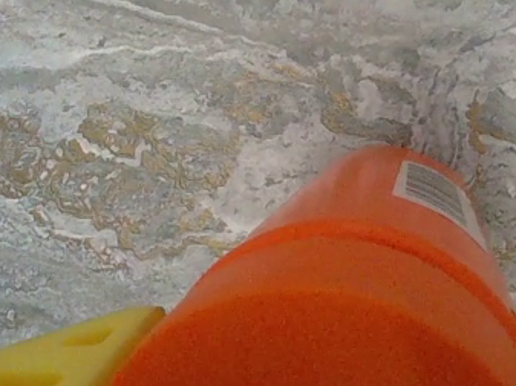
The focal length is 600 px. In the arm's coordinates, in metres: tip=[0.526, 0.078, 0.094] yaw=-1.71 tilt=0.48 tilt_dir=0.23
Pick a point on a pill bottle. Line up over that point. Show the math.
Pill bottle: at (357, 225)
Going straight down, the gripper lands at: (342, 331)
Error right in the picture ≈ 0.005 m
Error up in the picture ≈ 0.020 m
Picture right, in the arm's axes = (cos(yaw), sin(yaw)) = (cos(-1.71), sin(-1.71)) = (-0.139, -0.990)
Picture up, in the arm's axes = (-sin(yaw), cos(yaw)) = (0.990, -0.139)
Move = error right · picture right + error up · picture up = 0.005 · (-0.139, -0.990) + 0.020 · (0.990, -0.139) = (0.019, -0.008) m
New position = tip + move = (0.526, 0.078) + (0.019, -0.008) = (0.545, 0.070) m
Distance to move = √(0.019² + (-0.008)²) = 0.021 m
Lined up already (within 0.02 m)? 0.021 ≥ 0.02, so no
